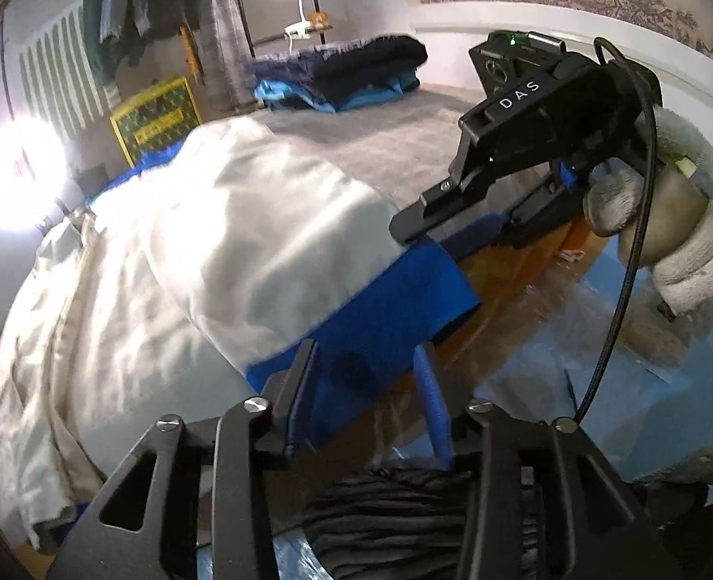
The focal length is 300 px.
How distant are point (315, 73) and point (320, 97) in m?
0.044

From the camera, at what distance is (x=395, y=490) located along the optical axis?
0.268 m

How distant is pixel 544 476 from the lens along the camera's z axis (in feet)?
0.186

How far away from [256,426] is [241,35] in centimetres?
122.1

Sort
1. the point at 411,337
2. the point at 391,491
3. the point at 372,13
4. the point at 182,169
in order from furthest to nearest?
the point at 372,13
the point at 182,169
the point at 391,491
the point at 411,337

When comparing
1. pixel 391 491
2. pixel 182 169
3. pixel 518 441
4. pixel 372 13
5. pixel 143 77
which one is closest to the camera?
pixel 518 441

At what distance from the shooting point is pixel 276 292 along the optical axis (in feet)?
0.519

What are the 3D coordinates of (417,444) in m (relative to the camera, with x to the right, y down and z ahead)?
(0.085, 0.219, 0.378)

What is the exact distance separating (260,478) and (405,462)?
0.372 metres

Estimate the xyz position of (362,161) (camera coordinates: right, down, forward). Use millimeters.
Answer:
(6, -130, 286)

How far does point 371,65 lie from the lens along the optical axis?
41.6 cm

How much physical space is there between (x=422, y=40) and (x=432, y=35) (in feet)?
0.230

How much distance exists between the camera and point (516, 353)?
43.1 cm

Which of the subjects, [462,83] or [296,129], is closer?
[296,129]

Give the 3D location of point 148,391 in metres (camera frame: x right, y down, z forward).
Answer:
(-0.127, 0.064, 0.143)

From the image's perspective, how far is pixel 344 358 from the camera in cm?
14.7

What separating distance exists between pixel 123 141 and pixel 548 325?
139.1 centimetres

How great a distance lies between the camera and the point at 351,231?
17.0 cm

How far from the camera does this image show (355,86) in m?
0.429

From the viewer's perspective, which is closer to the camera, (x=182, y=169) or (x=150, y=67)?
(x=182, y=169)

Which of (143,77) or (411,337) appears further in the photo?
(143,77)

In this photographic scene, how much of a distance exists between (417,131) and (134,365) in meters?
0.380

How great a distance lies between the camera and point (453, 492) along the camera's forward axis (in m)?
0.248
